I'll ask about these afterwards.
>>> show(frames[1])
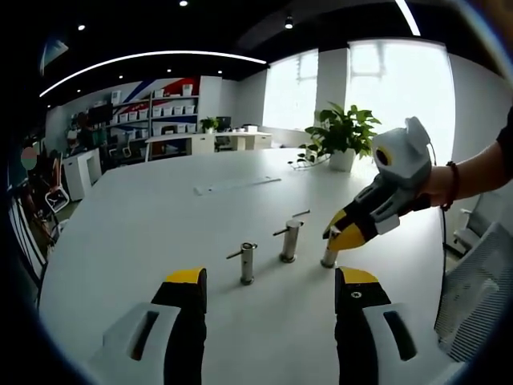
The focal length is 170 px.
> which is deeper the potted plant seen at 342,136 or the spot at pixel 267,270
potted plant seen at 342,136
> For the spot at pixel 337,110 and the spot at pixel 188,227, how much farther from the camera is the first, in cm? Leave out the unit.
43.8
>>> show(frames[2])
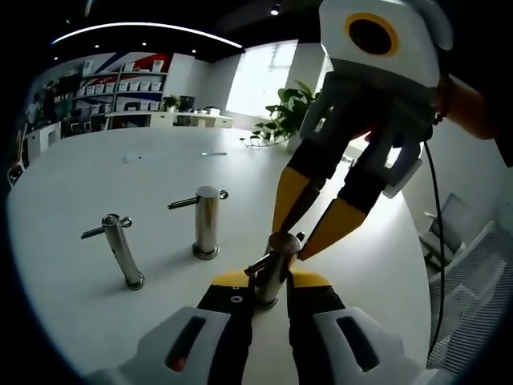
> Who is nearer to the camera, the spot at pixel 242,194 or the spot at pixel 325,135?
spot at pixel 325,135
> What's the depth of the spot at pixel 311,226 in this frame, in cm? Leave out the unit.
24.1
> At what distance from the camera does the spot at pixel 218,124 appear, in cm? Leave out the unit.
305.5
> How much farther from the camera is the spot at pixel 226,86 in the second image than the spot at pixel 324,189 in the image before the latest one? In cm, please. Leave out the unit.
346.2
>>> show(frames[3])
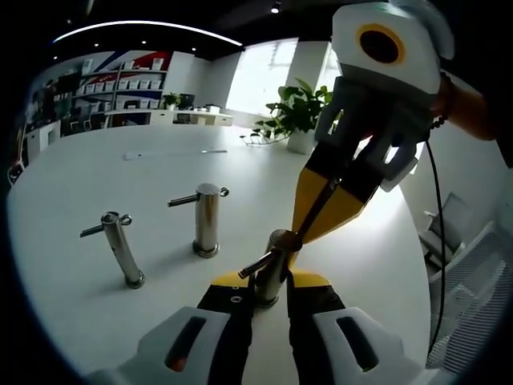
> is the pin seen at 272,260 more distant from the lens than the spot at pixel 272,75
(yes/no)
No.
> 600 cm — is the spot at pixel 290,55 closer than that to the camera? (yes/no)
Yes.
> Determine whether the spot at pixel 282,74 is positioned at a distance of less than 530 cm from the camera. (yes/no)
Yes.
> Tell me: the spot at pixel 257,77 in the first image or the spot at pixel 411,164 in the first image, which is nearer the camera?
spot at pixel 411,164 in the first image
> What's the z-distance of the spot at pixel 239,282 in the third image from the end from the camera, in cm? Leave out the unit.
20.2
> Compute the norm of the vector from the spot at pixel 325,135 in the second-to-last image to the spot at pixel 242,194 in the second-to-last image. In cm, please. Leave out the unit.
20.0
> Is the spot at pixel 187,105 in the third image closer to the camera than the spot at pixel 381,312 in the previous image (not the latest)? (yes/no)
No.
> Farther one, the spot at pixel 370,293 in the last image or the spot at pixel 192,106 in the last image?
spot at pixel 192,106 in the last image
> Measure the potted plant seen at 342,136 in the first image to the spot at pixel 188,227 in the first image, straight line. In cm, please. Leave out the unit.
75.2
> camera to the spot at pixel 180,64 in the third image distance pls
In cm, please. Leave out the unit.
358.1
